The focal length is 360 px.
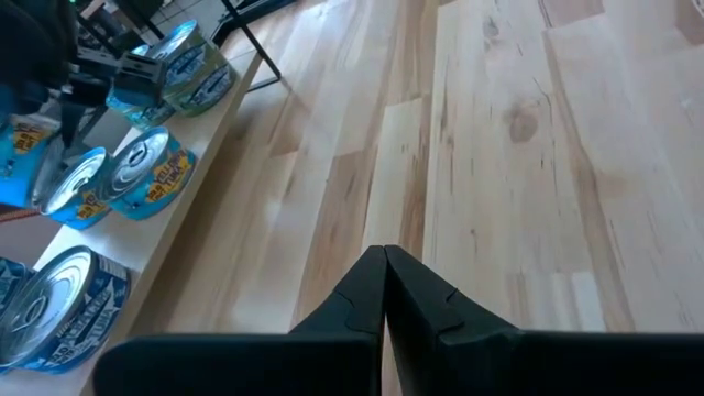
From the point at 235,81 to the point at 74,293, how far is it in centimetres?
26.1

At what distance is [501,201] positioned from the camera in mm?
216

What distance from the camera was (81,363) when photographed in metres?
0.238

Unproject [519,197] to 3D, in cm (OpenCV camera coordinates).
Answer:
(9.9, -0.2, 21.2)

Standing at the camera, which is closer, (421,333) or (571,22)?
(421,333)

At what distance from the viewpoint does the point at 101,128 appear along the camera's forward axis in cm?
320.2

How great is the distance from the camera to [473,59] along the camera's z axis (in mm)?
305

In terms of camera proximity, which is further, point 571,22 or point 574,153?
point 571,22

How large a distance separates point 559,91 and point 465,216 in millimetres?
113

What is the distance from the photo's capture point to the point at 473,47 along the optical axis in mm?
314

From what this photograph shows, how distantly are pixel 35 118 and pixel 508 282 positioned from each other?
38.8 centimetres

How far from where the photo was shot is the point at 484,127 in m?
0.256

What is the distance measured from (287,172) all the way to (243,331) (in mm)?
146

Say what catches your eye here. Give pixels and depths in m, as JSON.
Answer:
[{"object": "table", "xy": [496, 143], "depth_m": 0.243}]

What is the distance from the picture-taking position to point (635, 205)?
7.09 inches

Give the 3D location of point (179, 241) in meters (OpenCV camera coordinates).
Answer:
(-0.171, 0.039, 0.348)

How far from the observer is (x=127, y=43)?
304.7cm
